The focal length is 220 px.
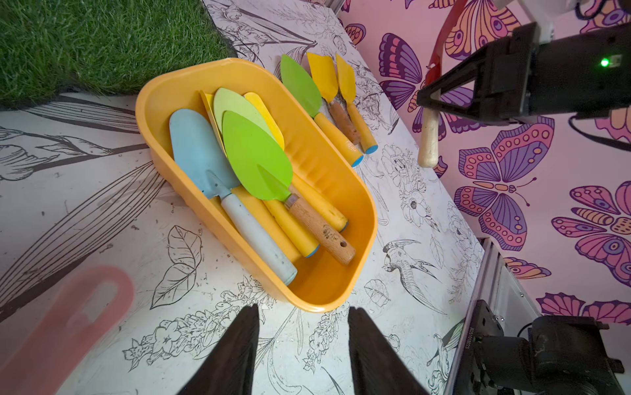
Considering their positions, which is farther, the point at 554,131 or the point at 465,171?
the point at 465,171

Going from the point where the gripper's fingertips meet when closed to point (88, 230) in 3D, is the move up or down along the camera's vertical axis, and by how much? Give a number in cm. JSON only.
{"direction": "up", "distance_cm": 2.3}

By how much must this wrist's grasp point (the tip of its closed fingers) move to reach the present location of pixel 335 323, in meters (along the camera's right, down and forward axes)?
(0.035, 0.090, 0.161)

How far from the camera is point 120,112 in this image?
220mm

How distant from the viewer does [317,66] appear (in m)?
0.412

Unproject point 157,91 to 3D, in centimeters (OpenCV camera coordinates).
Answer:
(-12.2, -8.0, 18.4)

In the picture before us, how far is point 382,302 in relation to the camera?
30.5 cm

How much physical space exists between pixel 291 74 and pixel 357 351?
37.1 cm

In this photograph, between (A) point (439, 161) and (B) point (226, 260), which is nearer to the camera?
(B) point (226, 260)

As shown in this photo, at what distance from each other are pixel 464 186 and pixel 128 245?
651mm

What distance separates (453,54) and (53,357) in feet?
2.247

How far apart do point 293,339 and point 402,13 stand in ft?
2.130

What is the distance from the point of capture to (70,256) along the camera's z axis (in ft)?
0.542

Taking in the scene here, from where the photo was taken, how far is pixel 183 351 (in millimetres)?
178

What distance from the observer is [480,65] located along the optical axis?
20.2 centimetres

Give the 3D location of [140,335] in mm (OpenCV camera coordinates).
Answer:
(-125, 101, 169)

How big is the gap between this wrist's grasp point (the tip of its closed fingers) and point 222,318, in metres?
0.141

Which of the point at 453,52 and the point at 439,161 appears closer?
the point at 453,52

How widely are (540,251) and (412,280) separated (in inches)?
15.12

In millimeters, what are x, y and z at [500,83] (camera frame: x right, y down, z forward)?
(166, -87, 187)

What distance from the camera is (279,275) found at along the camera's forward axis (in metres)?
0.206

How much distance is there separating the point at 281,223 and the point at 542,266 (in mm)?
635

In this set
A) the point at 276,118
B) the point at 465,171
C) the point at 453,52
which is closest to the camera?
the point at 276,118

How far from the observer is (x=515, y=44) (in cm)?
17.9

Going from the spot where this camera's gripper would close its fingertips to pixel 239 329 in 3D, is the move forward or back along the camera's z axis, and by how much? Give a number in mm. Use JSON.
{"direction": "back", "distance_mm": 17}

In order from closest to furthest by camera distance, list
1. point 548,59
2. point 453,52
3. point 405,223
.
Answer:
point 548,59 → point 405,223 → point 453,52

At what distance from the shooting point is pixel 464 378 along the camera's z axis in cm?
31.9
